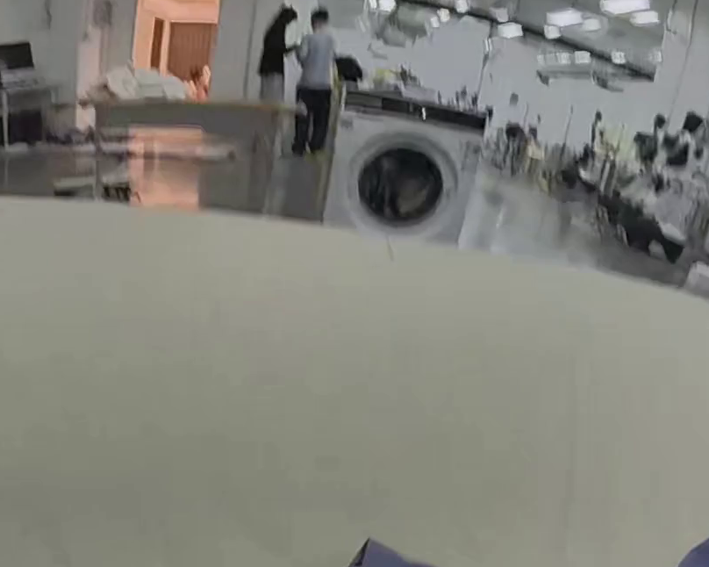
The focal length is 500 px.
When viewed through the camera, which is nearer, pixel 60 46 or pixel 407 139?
pixel 407 139

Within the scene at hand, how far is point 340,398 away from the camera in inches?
16.26

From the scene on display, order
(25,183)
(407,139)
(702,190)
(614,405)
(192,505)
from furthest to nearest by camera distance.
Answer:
1. (702,190)
2. (25,183)
3. (407,139)
4. (614,405)
5. (192,505)

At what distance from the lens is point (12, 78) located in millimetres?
4606

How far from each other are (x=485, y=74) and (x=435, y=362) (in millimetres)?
7746

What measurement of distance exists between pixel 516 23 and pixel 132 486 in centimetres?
845.5

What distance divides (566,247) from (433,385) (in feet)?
12.642

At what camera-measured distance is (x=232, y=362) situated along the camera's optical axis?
1.431ft

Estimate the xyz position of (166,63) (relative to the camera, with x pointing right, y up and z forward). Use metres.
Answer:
(-2.588, 3.223, 6.422)

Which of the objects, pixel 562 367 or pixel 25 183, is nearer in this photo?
pixel 562 367

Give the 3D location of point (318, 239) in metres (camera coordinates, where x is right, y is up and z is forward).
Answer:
(-0.060, 0.075, 0.827)

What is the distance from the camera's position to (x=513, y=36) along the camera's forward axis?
701.2cm

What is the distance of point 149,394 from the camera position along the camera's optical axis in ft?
1.215

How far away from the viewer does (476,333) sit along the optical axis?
0.583 m

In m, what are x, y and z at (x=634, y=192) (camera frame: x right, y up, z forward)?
(3.071, 1.126, 4.973)

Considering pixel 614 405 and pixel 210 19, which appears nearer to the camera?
pixel 614 405

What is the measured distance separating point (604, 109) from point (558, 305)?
795.8 centimetres

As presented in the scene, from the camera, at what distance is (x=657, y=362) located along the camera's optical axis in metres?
0.610

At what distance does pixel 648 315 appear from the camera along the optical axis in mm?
799

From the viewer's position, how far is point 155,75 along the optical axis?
1.929m

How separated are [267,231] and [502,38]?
7651 mm

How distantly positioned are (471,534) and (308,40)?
17.467 feet

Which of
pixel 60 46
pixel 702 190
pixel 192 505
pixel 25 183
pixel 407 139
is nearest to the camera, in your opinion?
pixel 192 505
